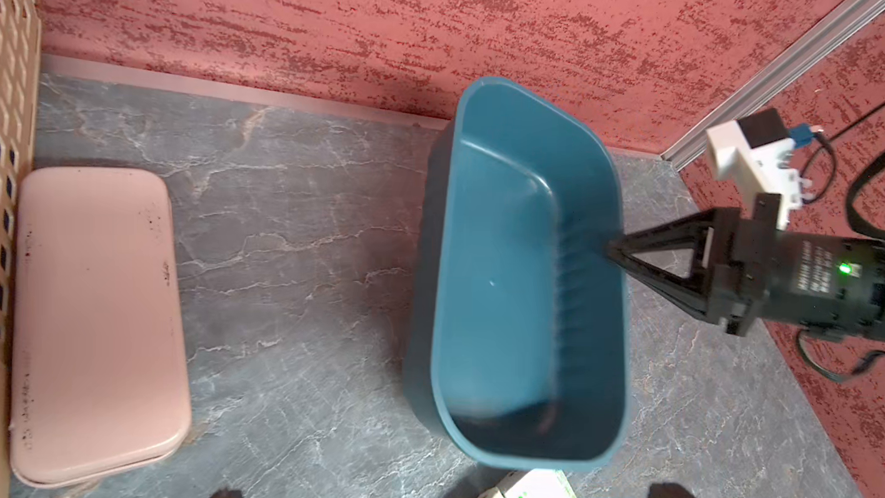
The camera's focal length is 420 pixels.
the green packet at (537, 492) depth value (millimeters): 299
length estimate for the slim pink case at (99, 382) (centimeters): 16.3
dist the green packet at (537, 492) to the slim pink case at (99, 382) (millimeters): 270
